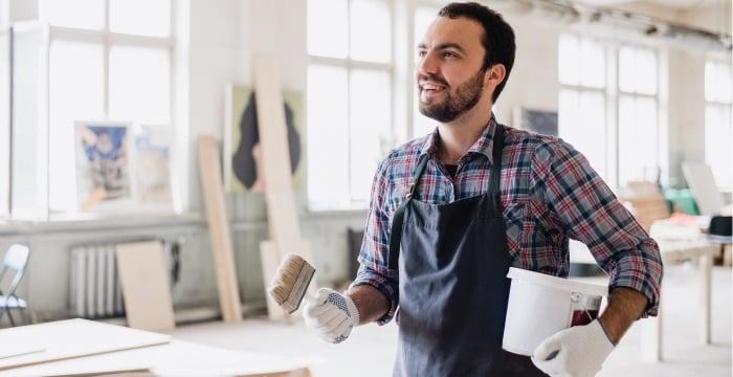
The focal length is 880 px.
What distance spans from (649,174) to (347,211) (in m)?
7.25

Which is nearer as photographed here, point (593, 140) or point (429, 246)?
point (429, 246)

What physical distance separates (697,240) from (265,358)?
5.29m

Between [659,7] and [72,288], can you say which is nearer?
[72,288]

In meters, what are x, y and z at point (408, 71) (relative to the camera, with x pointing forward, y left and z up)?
(10.10, -0.49, 1.34)

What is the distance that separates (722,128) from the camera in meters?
16.6

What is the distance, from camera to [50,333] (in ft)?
8.46

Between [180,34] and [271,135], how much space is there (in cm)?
125

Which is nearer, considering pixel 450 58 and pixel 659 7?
pixel 450 58

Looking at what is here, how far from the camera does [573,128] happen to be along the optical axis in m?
13.3

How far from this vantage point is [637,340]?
7.15m

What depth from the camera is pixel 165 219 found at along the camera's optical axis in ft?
25.5

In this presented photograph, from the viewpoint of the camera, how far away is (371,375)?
19.1ft

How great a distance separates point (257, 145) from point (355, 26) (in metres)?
2.25

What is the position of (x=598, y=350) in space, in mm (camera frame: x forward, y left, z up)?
(1732, -458, -319)

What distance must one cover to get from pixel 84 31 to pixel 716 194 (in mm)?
11265

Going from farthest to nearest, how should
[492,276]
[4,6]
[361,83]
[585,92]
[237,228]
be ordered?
[585,92] → [361,83] → [237,228] → [4,6] → [492,276]

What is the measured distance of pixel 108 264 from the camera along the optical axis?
289 inches

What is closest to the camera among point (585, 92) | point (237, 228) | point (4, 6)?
point (4, 6)

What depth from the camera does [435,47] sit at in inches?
80.9

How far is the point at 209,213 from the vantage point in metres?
7.93

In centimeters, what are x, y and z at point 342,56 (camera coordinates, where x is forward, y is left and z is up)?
(972, 26, 147)

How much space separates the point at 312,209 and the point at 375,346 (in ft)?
8.52
